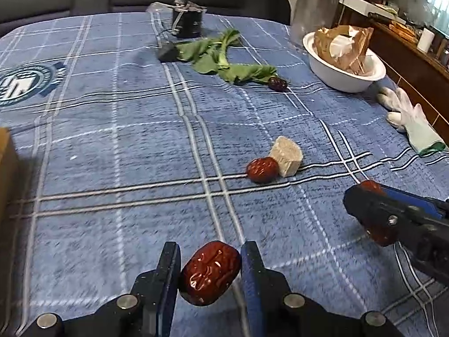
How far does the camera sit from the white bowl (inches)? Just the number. 14
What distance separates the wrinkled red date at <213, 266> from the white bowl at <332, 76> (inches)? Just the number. 14
